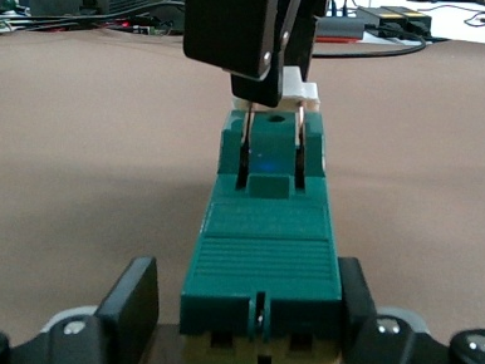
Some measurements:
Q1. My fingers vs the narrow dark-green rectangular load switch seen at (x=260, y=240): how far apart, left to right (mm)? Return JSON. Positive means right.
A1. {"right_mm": 3}

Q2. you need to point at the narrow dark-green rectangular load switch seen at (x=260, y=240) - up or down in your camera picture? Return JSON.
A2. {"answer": "up"}

